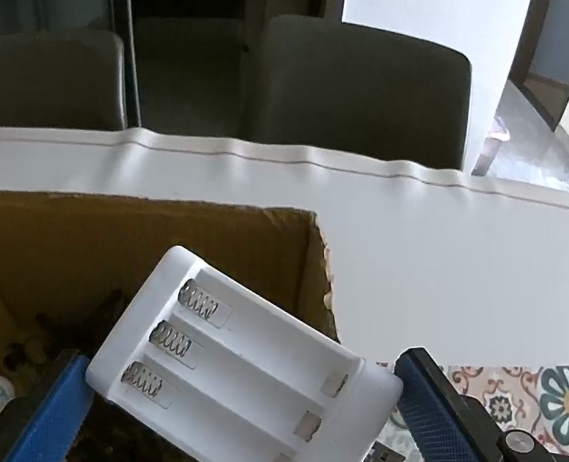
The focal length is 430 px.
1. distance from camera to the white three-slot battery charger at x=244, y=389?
10.8cm
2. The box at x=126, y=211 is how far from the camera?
22.2cm
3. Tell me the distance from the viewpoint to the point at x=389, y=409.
10.4cm
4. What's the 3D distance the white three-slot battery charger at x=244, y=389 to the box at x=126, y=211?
14.7cm
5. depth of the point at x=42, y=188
45.1cm
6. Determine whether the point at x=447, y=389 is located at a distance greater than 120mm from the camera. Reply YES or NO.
NO
